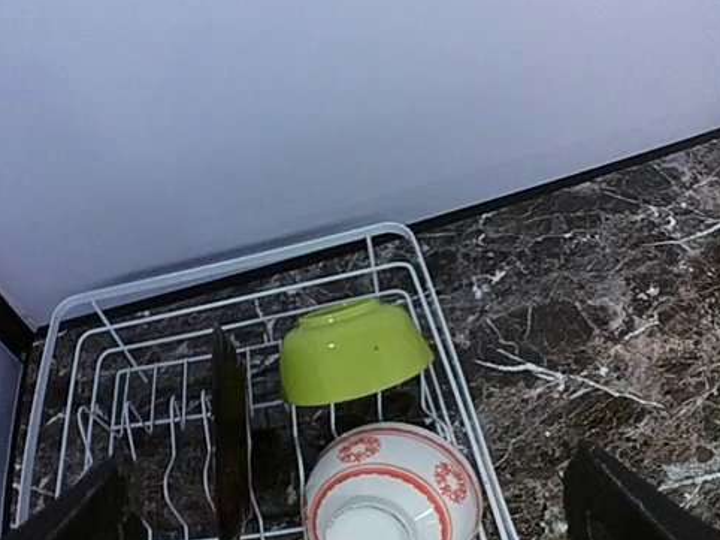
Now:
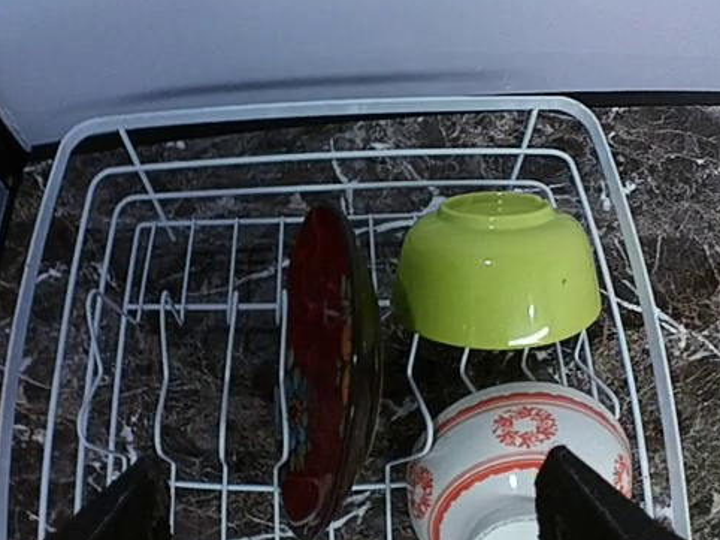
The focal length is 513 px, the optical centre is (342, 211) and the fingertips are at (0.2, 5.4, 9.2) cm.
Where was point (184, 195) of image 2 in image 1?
[146, 344]
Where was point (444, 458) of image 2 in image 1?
[312, 484]
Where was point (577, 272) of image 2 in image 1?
[390, 341]
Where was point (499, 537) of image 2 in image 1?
[344, 522]
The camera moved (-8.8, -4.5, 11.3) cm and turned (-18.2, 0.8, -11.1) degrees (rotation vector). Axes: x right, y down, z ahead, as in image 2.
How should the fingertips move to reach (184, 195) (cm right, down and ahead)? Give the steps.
Match in image 1: (146, 344)
Lens distortion: too large to triangulate
Depth by eye ~ 32.4 cm
Right of the camera ~ -10.3 cm
Down from the camera ~ -1.0 cm
From the fingertips = (right, down, depth) - fingertips = (-10.3, -1.0, 32.4) - (0.2, 5.4, 9.2) = (-10.5, -6.4, 23.2) cm
If I closed now, would that point be between the fingertips? no
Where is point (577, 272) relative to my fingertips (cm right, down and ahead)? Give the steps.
Match in image 1: (390, 341)
Lens distortion: too large to triangulate
Depth by eye ~ 21.6 cm
Right of the camera ~ 10.7 cm
Down from the camera ~ 2.8 cm
From the fingertips = (right, down, depth) - fingertips = (10.7, 2.8, 21.6) - (0.2, 5.4, 9.2) = (10.5, -2.6, 12.4) cm
If I closed now, would that point be between the fingertips? no
